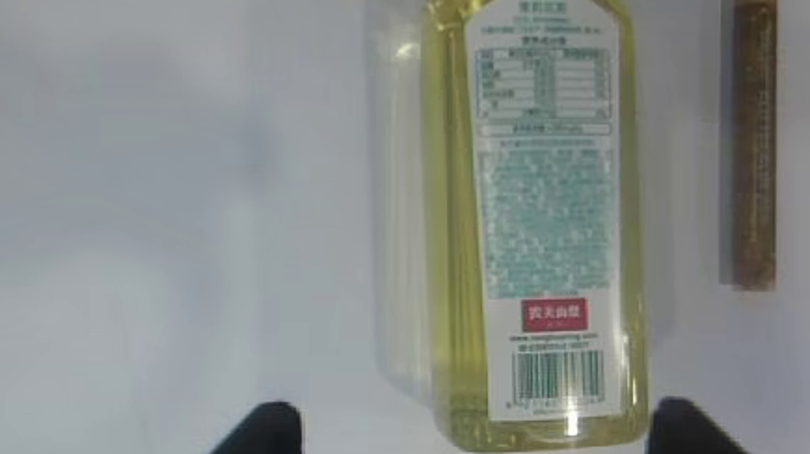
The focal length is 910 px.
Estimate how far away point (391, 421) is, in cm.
29.9
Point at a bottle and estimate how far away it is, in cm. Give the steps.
Pixel: (535, 160)
Edges: (423, 131), (635, 123)
Size in the image = sqrt((635 - 423)^2 + (131 - 123)^2) = 212 px
Physical size: about 6.0 cm
Distance = focal length * physical size / size in the image = 910 * 6.0 / 212 = 25.8 cm
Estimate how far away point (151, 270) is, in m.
0.288
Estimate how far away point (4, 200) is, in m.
0.282
